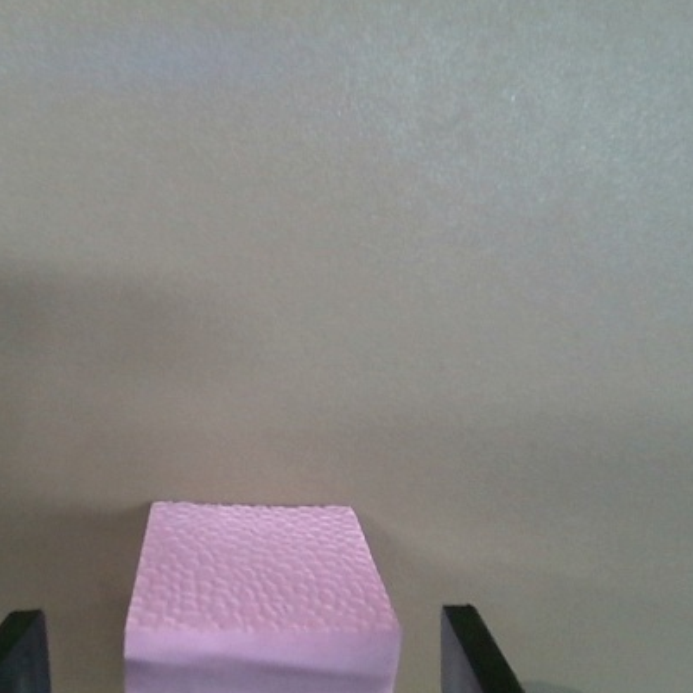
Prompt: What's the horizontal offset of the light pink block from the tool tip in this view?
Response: 0.2 in to the right

